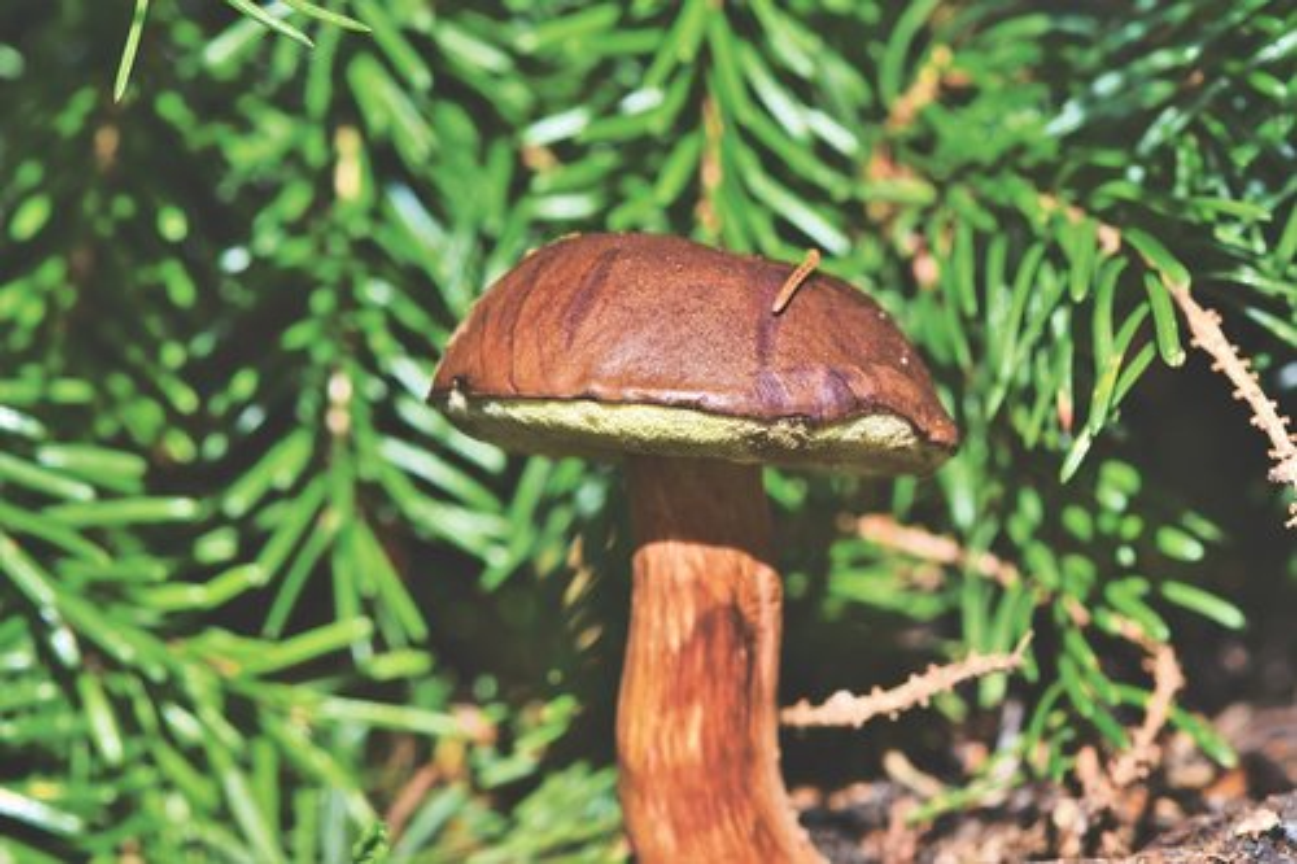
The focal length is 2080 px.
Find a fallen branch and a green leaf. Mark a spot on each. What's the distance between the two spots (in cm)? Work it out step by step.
Fallen branch: at (904, 694), depth ≈ 28.9 cm
Green leaf: at (1166, 323), depth ≈ 26.7 cm
Difference across the image ≈ 5.9 cm
Depth difference = 28.9 - 26.7 = 2.2 cm
Total distance = √(difference across the image² + depth difference²) = √(5.9² + 2.2²) = 6.3 cm
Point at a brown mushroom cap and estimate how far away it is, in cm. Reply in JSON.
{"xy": [686, 364], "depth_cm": 25.1}
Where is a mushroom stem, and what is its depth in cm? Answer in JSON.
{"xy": [701, 670], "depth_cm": 28.7}
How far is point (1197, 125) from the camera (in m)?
0.293
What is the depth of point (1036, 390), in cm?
29.8
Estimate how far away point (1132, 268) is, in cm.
28.6
